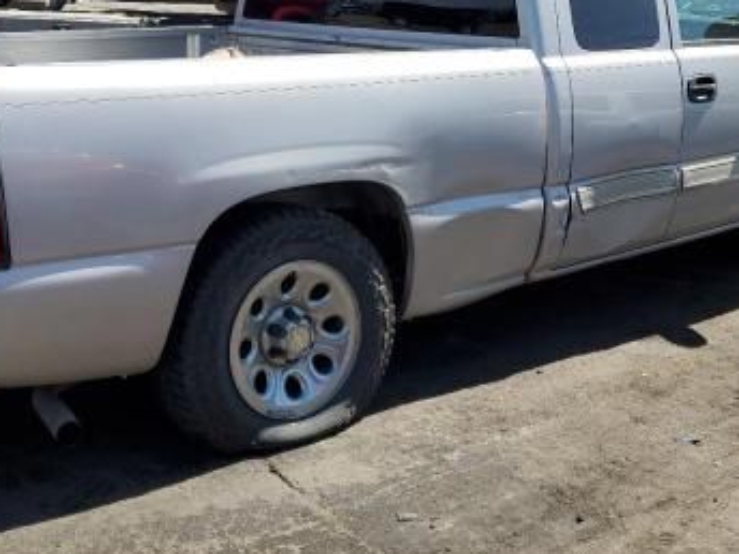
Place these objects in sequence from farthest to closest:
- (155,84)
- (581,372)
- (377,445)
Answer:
(581,372), (377,445), (155,84)

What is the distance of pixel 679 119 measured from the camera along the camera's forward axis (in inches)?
183

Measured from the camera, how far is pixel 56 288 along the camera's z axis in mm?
2952

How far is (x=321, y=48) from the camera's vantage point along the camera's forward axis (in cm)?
466

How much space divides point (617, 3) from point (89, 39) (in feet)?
7.43

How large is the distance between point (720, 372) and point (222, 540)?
2.42 m

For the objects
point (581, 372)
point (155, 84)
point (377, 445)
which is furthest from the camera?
point (581, 372)

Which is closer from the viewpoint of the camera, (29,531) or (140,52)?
(29,531)

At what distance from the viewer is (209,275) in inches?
131

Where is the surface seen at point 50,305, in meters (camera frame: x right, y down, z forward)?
(-0.85, 0.08, 2.95)

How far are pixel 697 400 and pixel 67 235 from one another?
2.57 metres

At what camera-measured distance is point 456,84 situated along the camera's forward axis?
12.4 feet

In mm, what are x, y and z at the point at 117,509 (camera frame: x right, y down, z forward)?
(-738, 679, 3291)

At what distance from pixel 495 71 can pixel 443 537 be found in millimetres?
1610

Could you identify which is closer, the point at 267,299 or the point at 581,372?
the point at 267,299

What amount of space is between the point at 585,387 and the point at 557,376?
133 mm

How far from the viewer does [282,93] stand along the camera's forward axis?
333cm

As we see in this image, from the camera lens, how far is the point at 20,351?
9.76ft

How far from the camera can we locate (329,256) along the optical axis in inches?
141

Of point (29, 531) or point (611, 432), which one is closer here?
point (29, 531)

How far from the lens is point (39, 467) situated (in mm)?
3512

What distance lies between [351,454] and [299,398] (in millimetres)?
248

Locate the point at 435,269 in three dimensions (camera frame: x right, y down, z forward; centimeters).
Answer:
(23, -3, 392)
